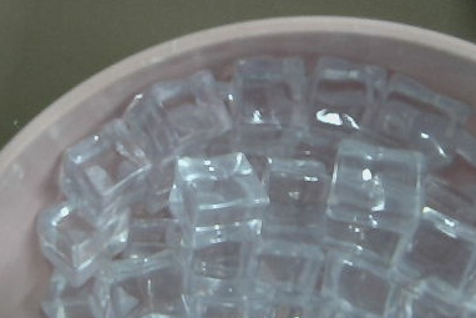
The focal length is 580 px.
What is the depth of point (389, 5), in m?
0.223
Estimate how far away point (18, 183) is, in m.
0.154
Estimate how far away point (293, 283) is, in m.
0.184
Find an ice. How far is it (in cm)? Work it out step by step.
Pixel: (75, 245)
Opposite edges: (40, 240), (120, 250)
Span in pixels = √((120 - 40)² + (250 - 240)²) = 81 px
Real span ≈ 2.6 cm
Depth = focal length · real span / span in pixels = 580 · 2.6 / 81 = 18.6 cm
